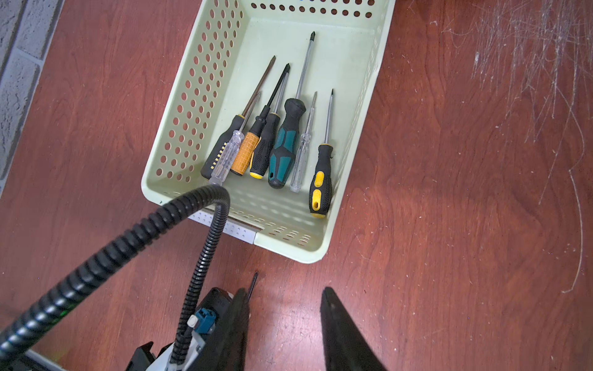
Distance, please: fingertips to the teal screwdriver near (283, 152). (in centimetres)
about 18.0 centimeters

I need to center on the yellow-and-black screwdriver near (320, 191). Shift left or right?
right

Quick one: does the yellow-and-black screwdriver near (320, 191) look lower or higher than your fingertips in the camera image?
higher

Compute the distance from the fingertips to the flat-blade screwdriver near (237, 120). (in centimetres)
about 24.1 centimeters

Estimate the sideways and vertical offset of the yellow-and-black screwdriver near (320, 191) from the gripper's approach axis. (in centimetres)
4.1 centimeters to the right / 3.1 centimeters down

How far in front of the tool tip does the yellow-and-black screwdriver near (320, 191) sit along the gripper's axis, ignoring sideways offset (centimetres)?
about 14.8 centimeters

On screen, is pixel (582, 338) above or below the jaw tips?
below

